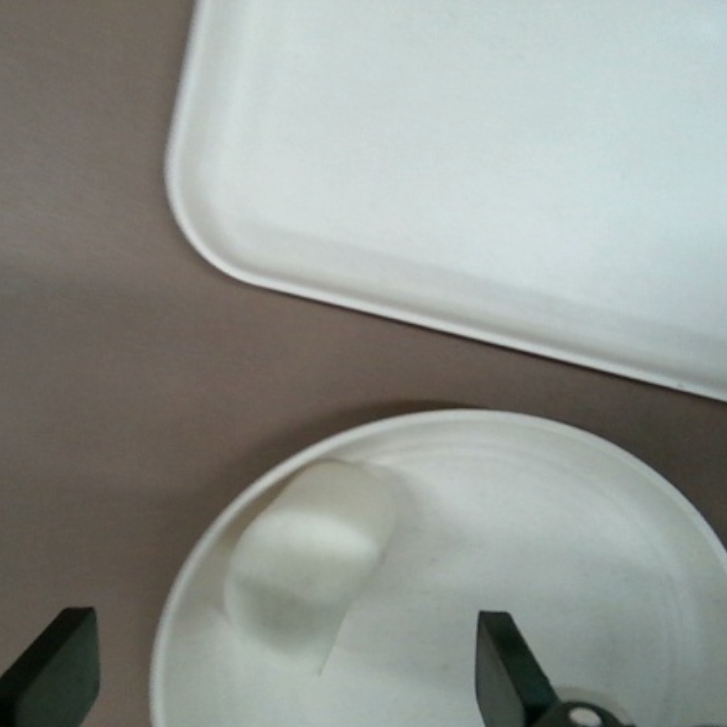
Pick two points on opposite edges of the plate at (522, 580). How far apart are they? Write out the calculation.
Real span ≈ 18.3 cm
Edge pixels: (152, 662), (720, 544)
Span in the image = √((720 − 152)² + (662 − 544)²) = 580 px
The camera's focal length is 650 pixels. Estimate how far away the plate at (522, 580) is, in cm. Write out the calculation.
Distance from the camera = focal length × real span / span in the image = 650 × 18.3 / 580 = 20.5 cm
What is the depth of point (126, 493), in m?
0.224
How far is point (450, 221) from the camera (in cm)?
20.5
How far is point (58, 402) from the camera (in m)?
0.219
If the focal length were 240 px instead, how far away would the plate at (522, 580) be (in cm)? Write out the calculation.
Distance from the camera = focal length × real span / span in the image = 240 × 18.3 / 580 = 7.6 cm
